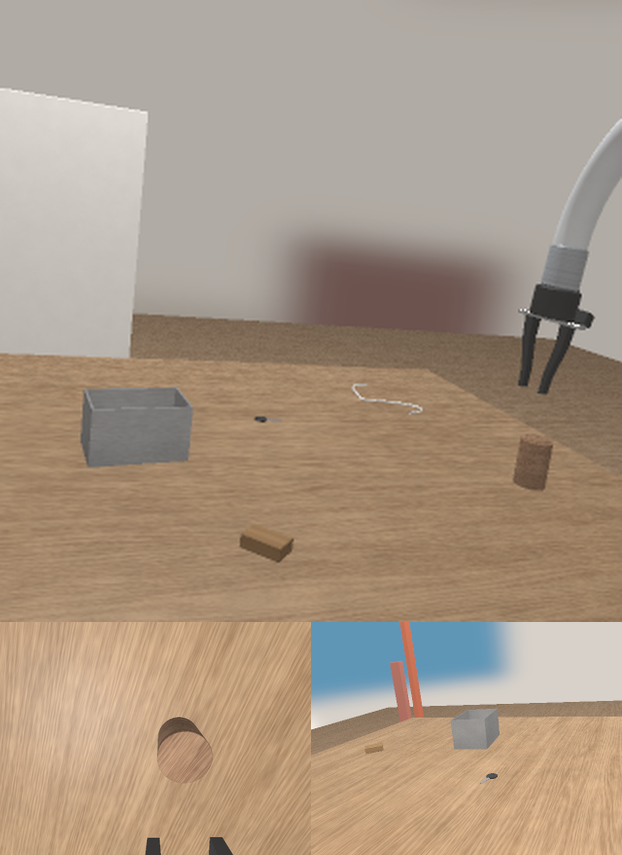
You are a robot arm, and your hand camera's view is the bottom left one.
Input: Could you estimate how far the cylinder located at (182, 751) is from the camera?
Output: 19.4 cm.
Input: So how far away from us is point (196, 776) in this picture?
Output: 20.0 cm.
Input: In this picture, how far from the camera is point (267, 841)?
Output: 30.5 cm.
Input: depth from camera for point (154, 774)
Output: 28.3 cm.
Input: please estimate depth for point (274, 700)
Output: 25.6 cm.
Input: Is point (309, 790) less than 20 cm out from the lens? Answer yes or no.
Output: No.
